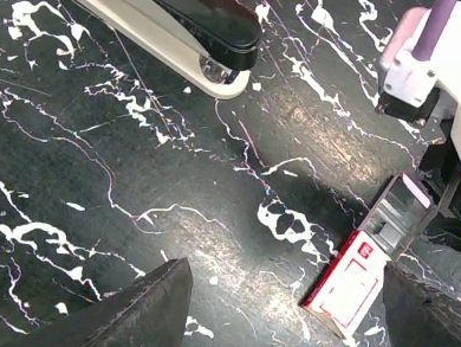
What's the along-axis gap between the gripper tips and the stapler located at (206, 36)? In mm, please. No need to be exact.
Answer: 157 millimetres
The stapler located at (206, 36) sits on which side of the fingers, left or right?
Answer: Left
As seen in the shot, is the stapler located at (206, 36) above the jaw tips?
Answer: Yes
